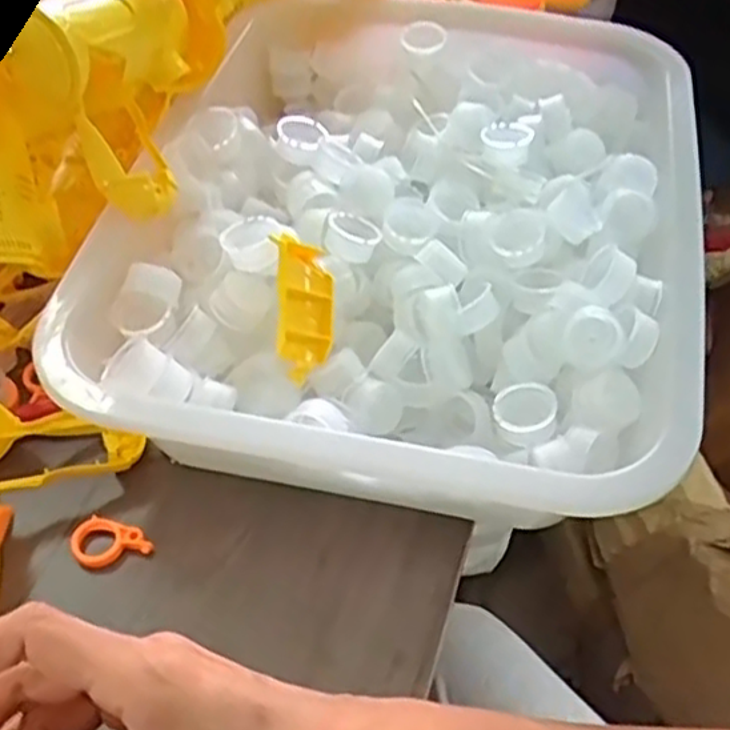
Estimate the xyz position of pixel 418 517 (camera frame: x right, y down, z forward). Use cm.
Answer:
(2.7, 7.5, 42.2)

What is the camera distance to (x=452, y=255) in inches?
17.90

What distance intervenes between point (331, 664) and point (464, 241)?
0.753 feet

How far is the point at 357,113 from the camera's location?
1.870 ft

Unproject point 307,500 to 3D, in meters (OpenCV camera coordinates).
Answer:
(-0.029, 0.068, 0.431)

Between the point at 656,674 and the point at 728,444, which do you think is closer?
the point at 656,674

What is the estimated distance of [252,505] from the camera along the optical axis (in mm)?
432

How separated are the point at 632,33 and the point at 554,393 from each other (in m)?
0.291

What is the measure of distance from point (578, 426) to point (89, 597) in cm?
24.3

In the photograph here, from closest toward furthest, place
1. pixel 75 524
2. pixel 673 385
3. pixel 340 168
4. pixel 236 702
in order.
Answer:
pixel 236 702 < pixel 673 385 < pixel 75 524 < pixel 340 168

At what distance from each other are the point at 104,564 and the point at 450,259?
0.232 meters

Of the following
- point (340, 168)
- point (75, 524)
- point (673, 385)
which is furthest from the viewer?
point (340, 168)

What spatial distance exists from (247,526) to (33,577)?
0.105 m

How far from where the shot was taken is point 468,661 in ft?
1.776

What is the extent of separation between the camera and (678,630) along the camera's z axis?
59.6 centimetres

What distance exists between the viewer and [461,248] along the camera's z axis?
0.470m

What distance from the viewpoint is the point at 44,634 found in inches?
10.37

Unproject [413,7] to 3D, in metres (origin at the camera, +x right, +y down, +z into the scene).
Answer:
(0.033, -0.240, 0.585)

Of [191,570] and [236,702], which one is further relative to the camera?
[191,570]

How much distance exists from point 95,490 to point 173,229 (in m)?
0.148

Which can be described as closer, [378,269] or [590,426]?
[590,426]

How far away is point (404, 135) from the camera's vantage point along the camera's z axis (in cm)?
54.1

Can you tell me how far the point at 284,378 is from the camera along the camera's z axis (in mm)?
421
